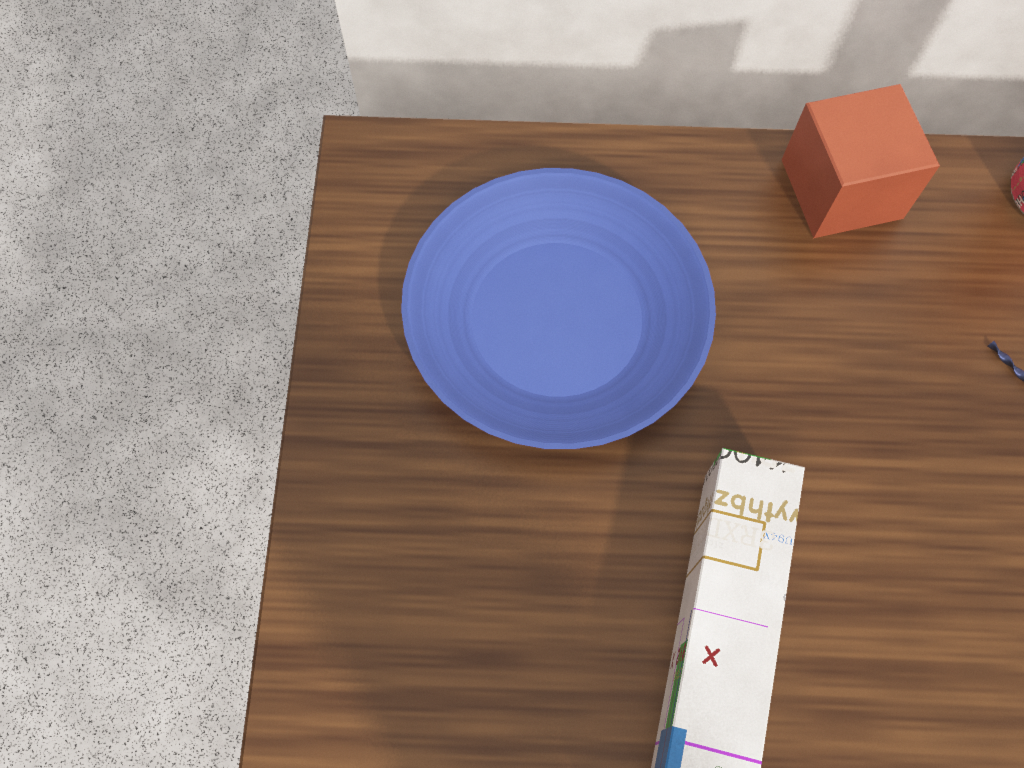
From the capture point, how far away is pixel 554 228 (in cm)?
55.2

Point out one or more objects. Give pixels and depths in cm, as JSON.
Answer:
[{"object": "plate", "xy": [558, 308], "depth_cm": 53.7}]

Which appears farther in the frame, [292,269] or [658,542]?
[292,269]

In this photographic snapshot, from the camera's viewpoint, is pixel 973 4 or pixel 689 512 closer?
pixel 689 512

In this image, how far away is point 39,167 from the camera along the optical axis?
1.506 m

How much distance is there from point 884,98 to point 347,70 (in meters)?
1.193

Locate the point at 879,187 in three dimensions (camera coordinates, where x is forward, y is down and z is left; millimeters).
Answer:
(520, -103, -192)

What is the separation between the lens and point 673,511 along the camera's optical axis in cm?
49.9

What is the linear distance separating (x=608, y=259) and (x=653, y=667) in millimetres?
217

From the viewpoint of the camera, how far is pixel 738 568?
1.447 feet

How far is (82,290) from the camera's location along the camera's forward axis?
1.427 meters

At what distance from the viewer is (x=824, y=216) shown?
537 mm

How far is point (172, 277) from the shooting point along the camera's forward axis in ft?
4.710

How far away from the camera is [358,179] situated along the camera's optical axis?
572 millimetres

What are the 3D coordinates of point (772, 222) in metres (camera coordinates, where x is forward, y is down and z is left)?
(0.562, -0.091, -0.147)

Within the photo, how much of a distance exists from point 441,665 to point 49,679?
953mm

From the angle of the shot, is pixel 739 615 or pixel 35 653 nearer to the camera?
pixel 739 615

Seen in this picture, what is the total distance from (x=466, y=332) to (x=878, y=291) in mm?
227
